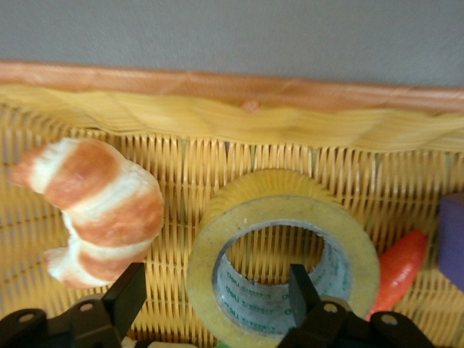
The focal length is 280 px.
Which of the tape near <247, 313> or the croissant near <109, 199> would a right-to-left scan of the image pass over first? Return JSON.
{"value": "the tape"}
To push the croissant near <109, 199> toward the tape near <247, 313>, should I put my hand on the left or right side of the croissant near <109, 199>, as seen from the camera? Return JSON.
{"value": "left"}
